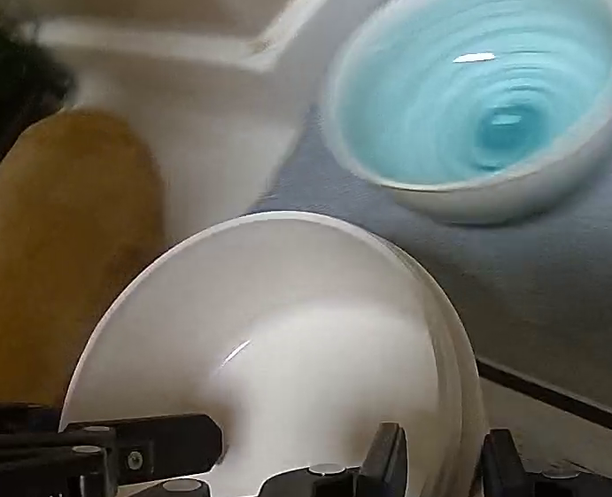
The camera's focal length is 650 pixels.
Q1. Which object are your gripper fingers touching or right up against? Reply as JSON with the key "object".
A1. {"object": "white bowl"}

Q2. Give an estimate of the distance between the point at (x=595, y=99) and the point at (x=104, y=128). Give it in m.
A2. 0.334 meters

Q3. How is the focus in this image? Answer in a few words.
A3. Somewhat soft and blurry

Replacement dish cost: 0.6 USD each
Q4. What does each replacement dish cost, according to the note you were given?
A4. Each replacement dish costs 0.6 USD.

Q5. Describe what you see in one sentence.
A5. Black gripper fingers are at a white bowl in the foreground, with a bowl that is turquoise inside on a grey-blue surface behind it and a rounded brownish-yellow object to the left.

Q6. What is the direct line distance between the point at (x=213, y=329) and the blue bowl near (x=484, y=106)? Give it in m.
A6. 0.166 meters

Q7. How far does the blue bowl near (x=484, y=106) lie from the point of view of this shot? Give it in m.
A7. 0.285 meters

